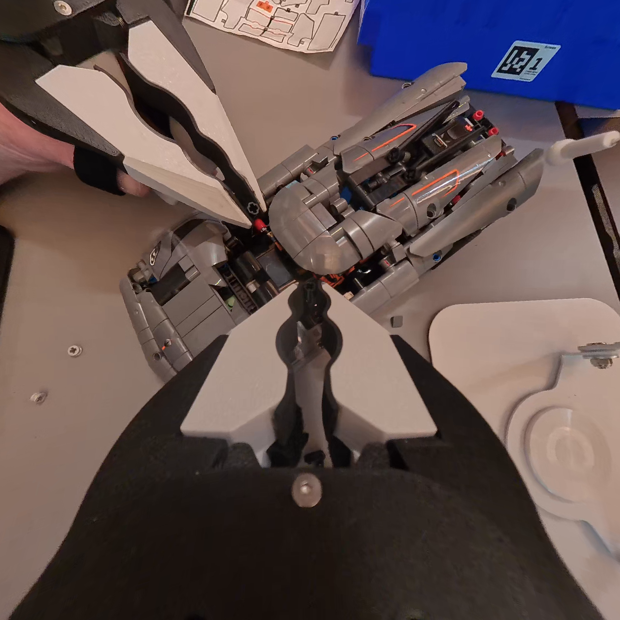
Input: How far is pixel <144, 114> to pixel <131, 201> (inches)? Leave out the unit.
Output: 3.5
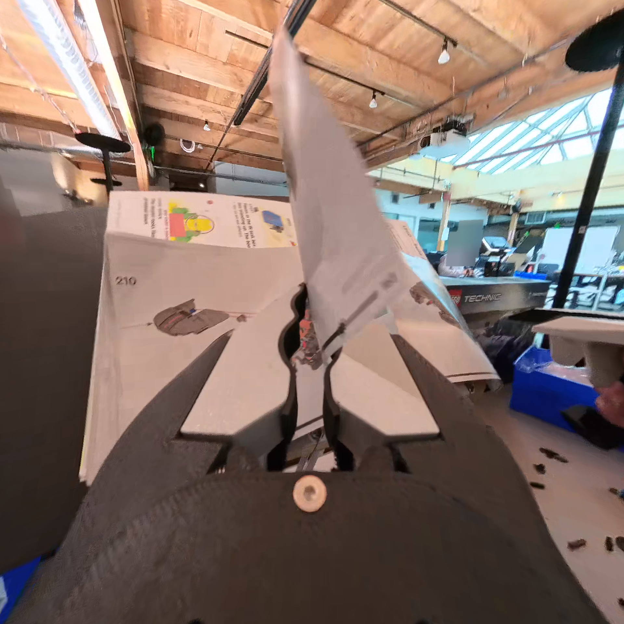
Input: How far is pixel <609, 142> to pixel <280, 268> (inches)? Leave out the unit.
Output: 66.7
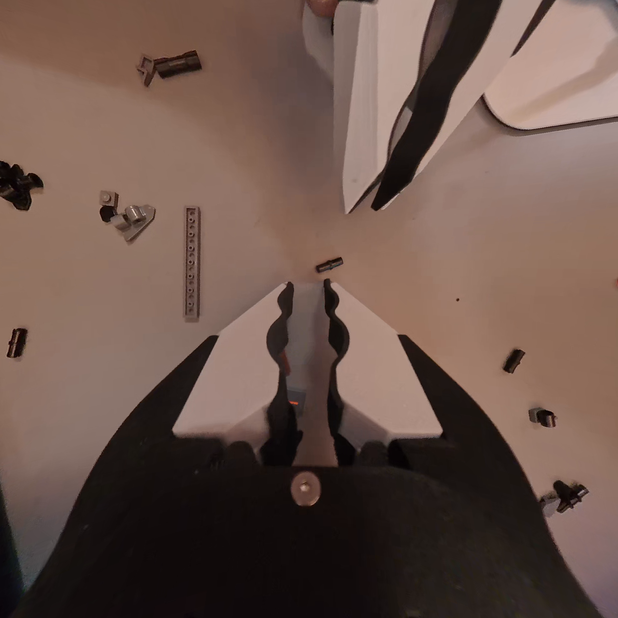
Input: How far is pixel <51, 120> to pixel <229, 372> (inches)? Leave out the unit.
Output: 7.4
